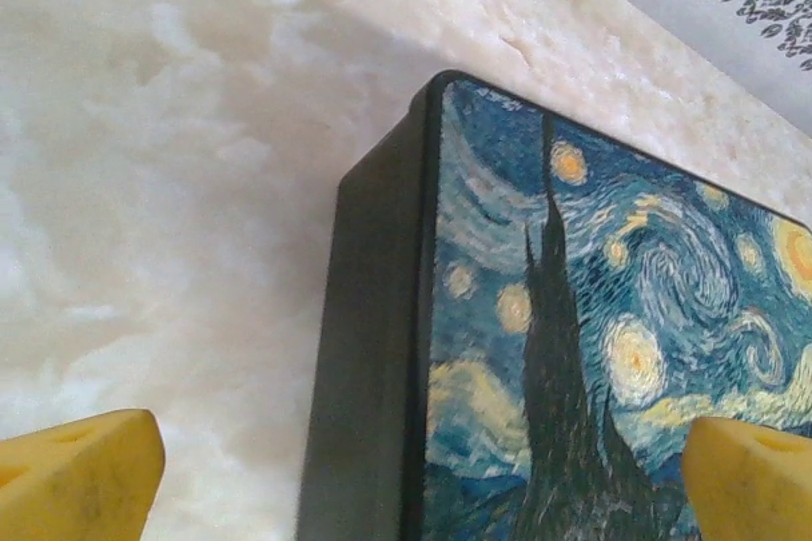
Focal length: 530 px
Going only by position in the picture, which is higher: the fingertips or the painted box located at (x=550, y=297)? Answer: the painted box located at (x=550, y=297)
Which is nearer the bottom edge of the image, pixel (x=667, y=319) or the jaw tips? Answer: the jaw tips
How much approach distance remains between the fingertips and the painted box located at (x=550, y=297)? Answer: 7.8 centimeters
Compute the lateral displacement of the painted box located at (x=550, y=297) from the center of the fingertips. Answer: 4.2 centimeters right
